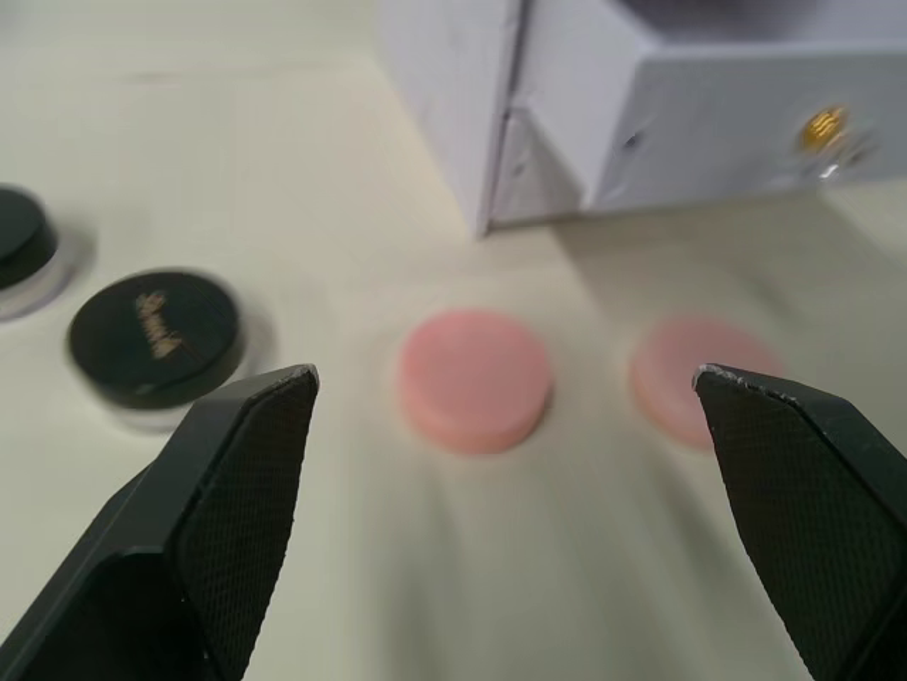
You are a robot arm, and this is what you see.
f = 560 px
the round pink-beige makeup sponge located at (x=474, y=379) breadth: 0.05 m
the round pink-beige makeup sponge located at (x=474, y=379) distance to camera: 0.20 m
the small round black-lidded compact located at (x=159, y=339) depth (from camera): 0.17 m
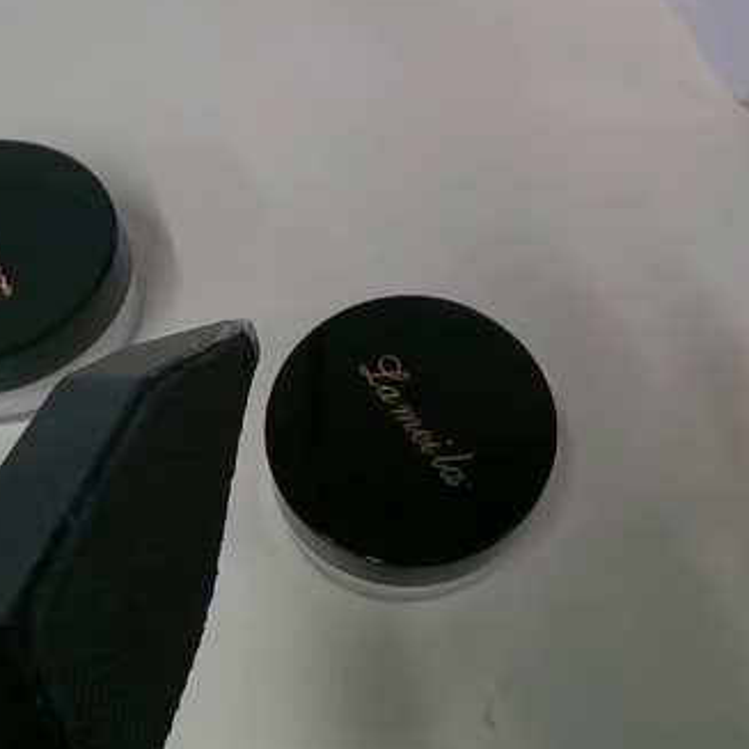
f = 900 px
the small round black-lidded compact located at (x=413, y=418) breadth: 0.05 m
the small round black-lidded compact located at (x=413, y=418) distance to camera: 0.15 m
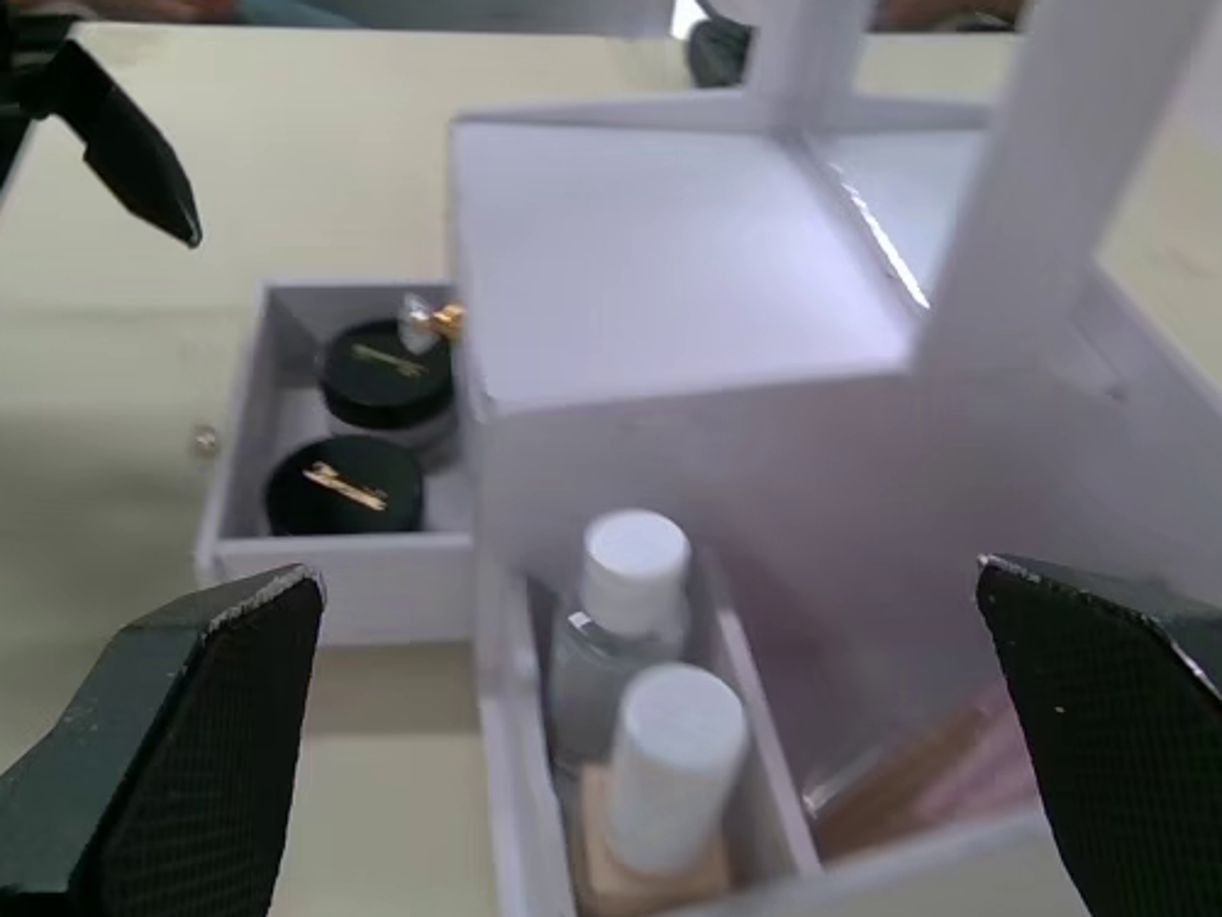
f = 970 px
the round black compact located at (x=352, y=481) breadth: 0.05 m
the white-capped bottle located at (x=623, y=623) distance to camera: 0.24 m
